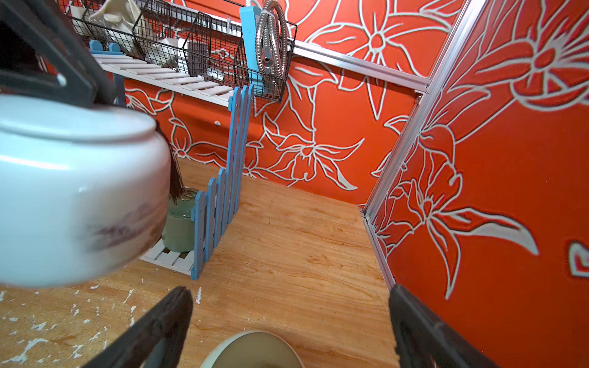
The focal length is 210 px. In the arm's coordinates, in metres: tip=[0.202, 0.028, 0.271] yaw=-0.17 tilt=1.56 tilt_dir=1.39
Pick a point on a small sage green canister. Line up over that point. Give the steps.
Small sage green canister: pixel (179, 229)
Spot straight below the gripper: below the picture
Gap right in the picture ≈ -0.150 m
Gap up in the picture ≈ 0.216 m
Picture right, in the arm's axes = (cos(yaw), sin(yaw)) = (cos(-0.17), sin(-0.17)) = (0.986, -0.169)
Picture up, in the arm's axes = (-sin(yaw), cos(yaw)) = (0.169, 0.986)
Move = gap right × picture right + gap up × picture up = -0.150 × (0.986, -0.169) + 0.216 × (0.169, 0.986) = (-0.111, 0.238) m
Target = tip + move = (0.202, 0.028) + (-0.111, 0.238) = (0.091, 0.266) m
Length of the move = √((-0.111)² + 0.238²) = 0.263 m
Lined up before the move (within 0.02 m)? 0.263 ≥ 0.02, so no
